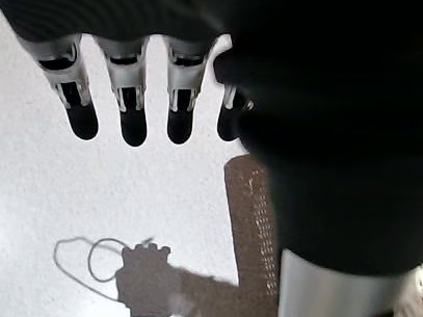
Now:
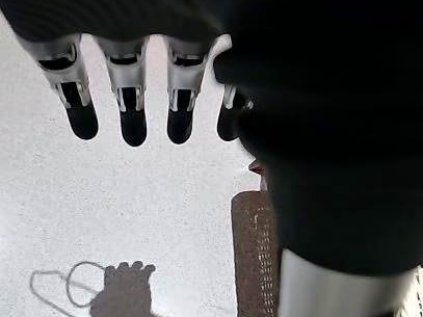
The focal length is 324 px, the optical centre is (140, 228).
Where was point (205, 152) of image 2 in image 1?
hidden
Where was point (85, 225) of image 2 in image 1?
[75, 208]
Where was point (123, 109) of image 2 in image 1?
on the gripper
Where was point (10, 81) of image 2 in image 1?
out of view
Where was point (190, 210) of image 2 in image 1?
[181, 181]
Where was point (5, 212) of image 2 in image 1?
out of view
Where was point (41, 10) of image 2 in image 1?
on the gripper
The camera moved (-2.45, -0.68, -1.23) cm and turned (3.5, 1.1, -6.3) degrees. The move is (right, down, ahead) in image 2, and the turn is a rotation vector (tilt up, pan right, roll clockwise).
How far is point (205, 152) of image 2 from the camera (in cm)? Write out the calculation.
Match in image 1: hidden, so can't triangulate
Depth ≈ 65.2 cm
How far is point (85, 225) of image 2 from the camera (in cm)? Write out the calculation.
Match in image 1: (75, 208)
Lens distortion: small
With the camera's turn undone = (75, 208) rotated by (-3.5, -1.1, 6.3) degrees = (70, 220)
Shift in x = 70 - 85 = -15 px
Pixels from centre = 70 - 140 = -70 px
Depth = (focal length · move right - pixels from centre · move ahead) / shift = (324 · (-2.45) - (-70) · (-1.23)) / (-15) = (-793.8 - 86.1) / (-15) = -879.9 / (-15) = 58.7 cm
